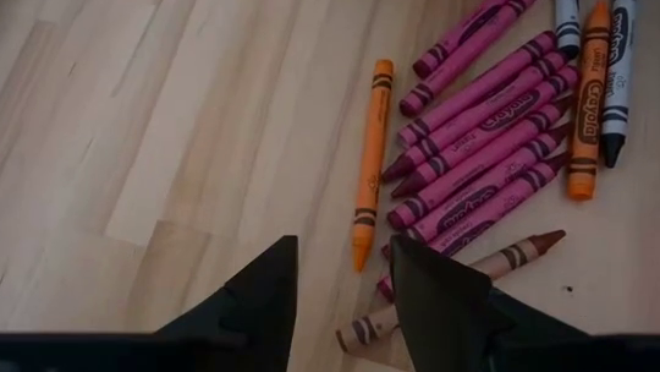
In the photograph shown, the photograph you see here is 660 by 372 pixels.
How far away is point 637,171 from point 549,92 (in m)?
0.044

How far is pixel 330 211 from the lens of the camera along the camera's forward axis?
16.3 cm

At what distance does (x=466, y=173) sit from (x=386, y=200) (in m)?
0.032

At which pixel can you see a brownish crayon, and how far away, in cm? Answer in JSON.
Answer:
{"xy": [509, 257], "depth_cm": 14.5}

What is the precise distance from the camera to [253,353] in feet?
0.180

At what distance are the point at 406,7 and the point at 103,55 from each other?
0.156m

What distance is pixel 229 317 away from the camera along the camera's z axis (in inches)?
2.40

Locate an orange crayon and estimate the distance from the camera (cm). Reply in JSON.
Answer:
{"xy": [368, 158], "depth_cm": 16.3}

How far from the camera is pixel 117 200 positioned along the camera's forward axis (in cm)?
17.4

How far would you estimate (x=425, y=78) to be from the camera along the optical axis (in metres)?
0.171

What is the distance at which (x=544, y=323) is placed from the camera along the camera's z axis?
0.063 meters

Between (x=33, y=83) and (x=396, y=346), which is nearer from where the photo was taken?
(x=396, y=346)

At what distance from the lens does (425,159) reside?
0.529ft

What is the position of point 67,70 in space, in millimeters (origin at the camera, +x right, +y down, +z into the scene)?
(-137, -60, 200)

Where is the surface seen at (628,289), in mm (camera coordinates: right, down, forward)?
(106, 37, 143)

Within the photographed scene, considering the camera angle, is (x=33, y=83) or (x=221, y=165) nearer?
(x=221, y=165)

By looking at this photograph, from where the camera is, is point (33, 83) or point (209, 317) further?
point (33, 83)

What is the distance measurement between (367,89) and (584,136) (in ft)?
0.290

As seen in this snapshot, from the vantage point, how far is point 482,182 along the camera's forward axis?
15.5 cm
